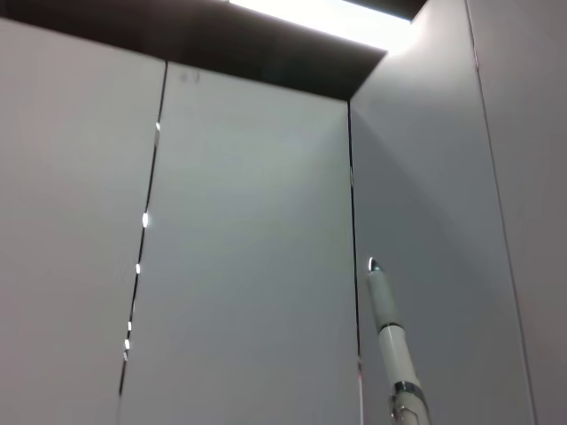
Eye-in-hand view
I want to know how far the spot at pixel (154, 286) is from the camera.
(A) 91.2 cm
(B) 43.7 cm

(A) 91.2 cm

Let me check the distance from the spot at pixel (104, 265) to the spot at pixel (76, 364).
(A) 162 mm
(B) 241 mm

(A) 162 mm

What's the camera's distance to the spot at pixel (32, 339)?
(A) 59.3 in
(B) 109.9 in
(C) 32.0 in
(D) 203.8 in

(C) 32.0 in

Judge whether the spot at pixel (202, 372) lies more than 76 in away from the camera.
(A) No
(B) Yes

(A) No

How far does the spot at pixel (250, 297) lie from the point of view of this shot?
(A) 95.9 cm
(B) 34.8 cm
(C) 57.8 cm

(A) 95.9 cm

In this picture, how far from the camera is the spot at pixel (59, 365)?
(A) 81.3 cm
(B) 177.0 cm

(A) 81.3 cm

